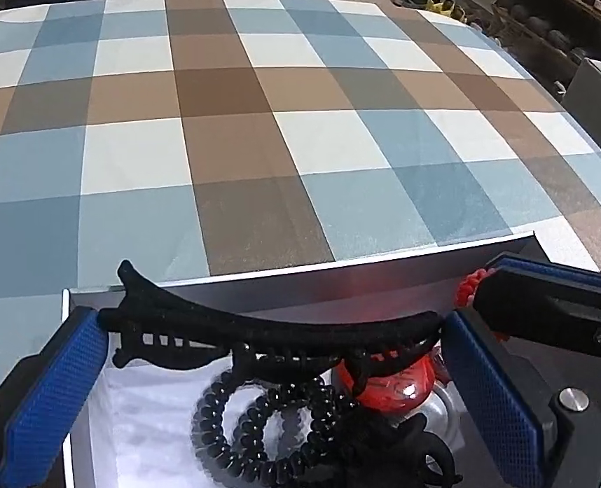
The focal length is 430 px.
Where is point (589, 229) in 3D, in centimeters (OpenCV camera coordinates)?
(22.1, -0.4, 27.7)

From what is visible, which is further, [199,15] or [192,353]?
[199,15]

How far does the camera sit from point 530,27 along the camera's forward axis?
128.4cm

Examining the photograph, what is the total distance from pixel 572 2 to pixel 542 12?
0.620ft

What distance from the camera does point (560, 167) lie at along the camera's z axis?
32.1 cm

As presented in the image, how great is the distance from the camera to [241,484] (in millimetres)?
143

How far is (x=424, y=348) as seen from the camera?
11.0 centimetres

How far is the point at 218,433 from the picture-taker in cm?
14.8

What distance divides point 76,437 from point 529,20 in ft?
5.641

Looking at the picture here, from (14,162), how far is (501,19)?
5.811 ft

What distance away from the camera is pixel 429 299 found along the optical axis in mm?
177

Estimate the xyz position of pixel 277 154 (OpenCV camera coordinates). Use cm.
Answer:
(-1.4, -5.5, 26.1)

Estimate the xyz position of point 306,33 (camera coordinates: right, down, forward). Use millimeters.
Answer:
(8, -201, 378)

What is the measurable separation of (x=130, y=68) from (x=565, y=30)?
1.542 meters

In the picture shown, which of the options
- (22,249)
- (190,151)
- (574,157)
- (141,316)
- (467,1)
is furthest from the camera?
(467,1)

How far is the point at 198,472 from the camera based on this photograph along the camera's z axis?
0.143 m

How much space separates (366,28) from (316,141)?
21.8 centimetres

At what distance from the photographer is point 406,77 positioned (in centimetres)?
35.8

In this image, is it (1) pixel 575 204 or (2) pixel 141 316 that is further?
(1) pixel 575 204

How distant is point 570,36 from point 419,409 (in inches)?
61.54

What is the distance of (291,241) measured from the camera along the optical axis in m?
0.221

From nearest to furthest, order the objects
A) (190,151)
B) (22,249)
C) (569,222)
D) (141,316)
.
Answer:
(141,316) → (22,249) → (190,151) → (569,222)

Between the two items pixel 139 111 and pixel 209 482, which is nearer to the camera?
pixel 209 482
